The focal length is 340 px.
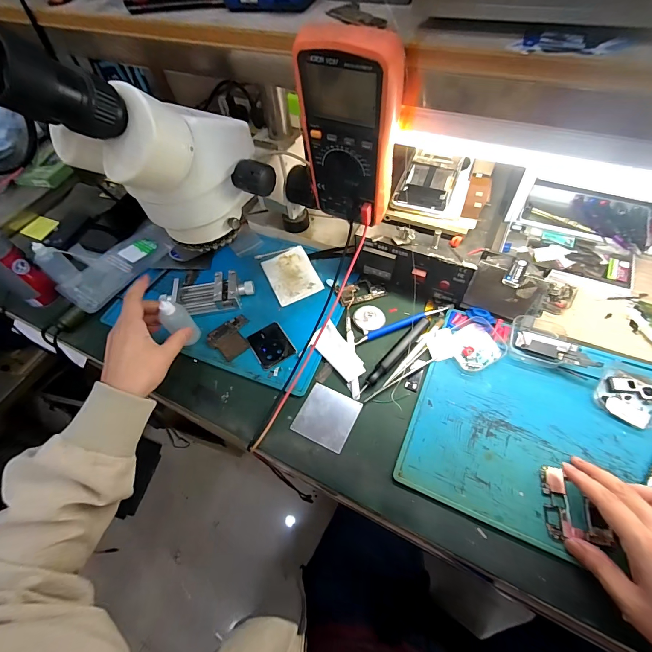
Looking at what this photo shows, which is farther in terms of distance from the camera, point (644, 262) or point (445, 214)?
point (644, 262)

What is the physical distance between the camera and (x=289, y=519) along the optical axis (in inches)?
39.48

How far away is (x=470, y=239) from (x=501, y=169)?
14.9cm

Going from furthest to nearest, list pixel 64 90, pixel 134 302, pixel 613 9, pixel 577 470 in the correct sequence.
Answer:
pixel 134 302 → pixel 577 470 → pixel 613 9 → pixel 64 90

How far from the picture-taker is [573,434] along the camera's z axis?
0.376 meters

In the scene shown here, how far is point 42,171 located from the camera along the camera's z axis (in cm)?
69.9

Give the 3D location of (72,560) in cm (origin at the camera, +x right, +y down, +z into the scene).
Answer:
(-26.0, 24.1, 34.5)

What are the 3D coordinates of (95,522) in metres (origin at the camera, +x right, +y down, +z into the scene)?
(-0.243, 0.207, 0.355)

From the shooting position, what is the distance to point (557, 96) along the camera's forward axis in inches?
10.29

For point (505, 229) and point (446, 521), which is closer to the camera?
point (446, 521)

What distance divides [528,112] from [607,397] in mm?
323

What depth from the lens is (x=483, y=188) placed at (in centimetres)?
46.0

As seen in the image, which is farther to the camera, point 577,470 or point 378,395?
point 378,395

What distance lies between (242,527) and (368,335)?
873 mm

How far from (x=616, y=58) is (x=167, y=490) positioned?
130.8 centimetres

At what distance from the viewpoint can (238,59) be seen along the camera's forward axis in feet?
1.256

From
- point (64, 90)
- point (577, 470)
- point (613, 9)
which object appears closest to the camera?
point (64, 90)

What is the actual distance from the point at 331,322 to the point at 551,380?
283mm

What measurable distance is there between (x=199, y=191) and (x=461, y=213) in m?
0.322

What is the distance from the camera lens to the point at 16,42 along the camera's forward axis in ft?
0.588

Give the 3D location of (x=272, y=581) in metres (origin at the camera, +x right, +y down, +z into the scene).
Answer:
(-0.149, 0.711, 0.935)

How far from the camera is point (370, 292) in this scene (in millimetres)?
510

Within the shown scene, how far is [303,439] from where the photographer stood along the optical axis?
40.1 cm
